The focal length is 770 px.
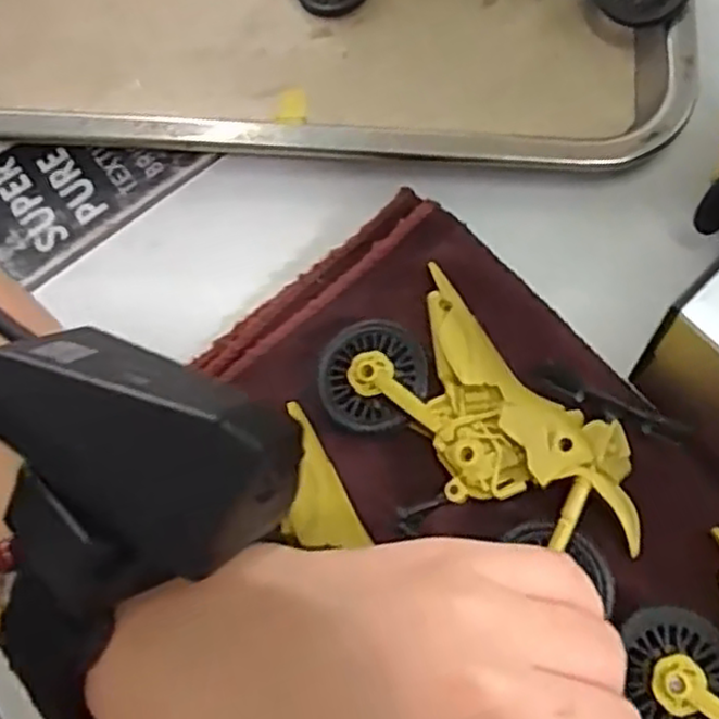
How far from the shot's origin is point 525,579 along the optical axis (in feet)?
0.669

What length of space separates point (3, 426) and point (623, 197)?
214 mm

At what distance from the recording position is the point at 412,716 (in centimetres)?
17.6

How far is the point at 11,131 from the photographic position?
11.91 inches

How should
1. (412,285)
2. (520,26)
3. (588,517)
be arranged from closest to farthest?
(588,517) → (412,285) → (520,26)

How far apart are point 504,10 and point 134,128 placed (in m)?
0.158

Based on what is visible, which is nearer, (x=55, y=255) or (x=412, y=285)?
(x=412, y=285)

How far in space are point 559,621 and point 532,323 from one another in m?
0.104

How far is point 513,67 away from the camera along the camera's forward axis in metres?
0.302

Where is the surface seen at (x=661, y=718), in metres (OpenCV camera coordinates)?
(0.086, 0.098, 0.225)

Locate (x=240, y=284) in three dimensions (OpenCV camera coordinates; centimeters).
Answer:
(-4.3, -3.1, 29.8)

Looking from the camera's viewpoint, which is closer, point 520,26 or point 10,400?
point 10,400

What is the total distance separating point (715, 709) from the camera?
21.7cm

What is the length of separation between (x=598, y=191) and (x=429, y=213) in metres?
0.067

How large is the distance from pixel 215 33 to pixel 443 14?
0.097m

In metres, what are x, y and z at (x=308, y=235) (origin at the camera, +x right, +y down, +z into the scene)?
(-0.018, -0.049, 0.295)

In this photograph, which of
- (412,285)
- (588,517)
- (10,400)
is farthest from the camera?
(412,285)

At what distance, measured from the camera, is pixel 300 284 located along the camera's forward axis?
287 mm

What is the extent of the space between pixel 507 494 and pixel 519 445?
16mm

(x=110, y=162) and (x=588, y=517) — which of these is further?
(x=110, y=162)

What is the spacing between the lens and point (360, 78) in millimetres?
306

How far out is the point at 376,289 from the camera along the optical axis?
0.279 metres

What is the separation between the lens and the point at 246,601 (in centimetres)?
20.2
